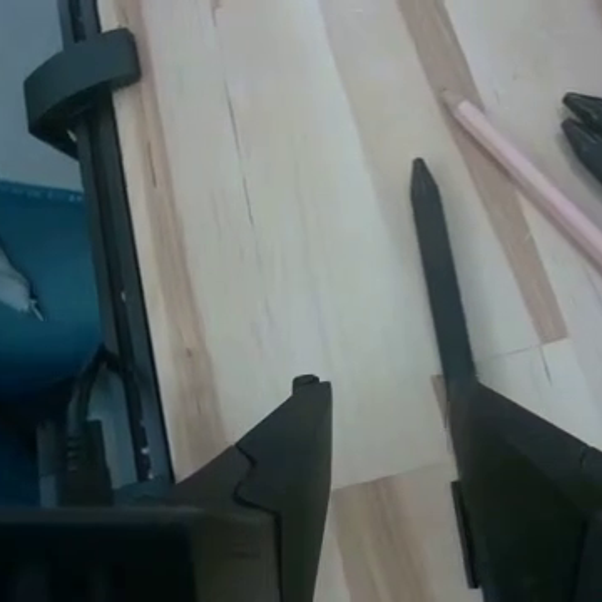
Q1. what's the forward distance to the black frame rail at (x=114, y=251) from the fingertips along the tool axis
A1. Around 11.8 centimeters

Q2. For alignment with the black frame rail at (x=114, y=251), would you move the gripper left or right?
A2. Left

